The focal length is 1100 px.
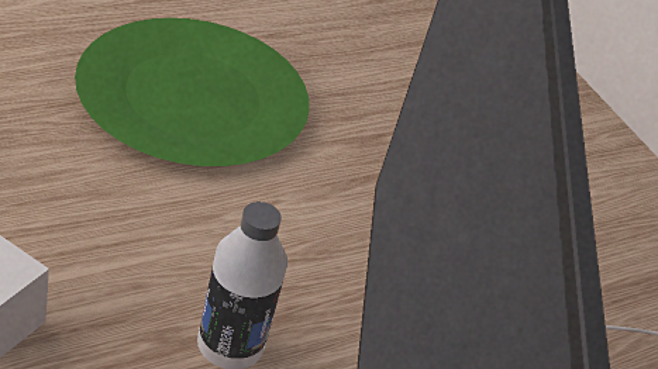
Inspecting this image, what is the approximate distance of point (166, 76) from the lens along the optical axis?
46.92 inches

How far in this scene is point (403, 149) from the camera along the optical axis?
803mm

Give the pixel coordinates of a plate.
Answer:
(192, 92)

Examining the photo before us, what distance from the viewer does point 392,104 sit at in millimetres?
1249

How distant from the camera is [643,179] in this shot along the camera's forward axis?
1.25 meters

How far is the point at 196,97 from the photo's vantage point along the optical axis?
3.859 feet

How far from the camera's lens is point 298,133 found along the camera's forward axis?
1154 mm

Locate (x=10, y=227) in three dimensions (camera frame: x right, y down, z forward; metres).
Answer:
(-0.286, 0.039, 0.991)

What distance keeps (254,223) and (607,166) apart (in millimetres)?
560

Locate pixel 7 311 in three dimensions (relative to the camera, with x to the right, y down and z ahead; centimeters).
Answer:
(-25.0, 9.9, 85.7)

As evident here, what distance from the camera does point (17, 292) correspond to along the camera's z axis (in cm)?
85.5

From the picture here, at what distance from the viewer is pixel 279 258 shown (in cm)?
86.5
